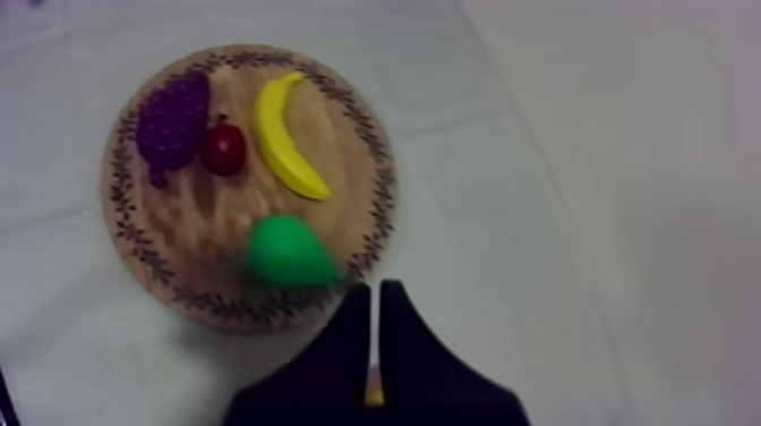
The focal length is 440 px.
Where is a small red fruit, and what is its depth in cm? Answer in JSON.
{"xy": [223, 147], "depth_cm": 37.9}
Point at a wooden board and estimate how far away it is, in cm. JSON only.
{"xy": [198, 232], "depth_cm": 38.9}
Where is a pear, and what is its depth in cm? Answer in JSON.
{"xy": [285, 252], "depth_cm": 36.1}
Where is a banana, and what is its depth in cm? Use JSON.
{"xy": [285, 134], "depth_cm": 41.4}
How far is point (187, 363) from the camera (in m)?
0.352
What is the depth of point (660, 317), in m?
0.492
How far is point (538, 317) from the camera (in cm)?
50.5
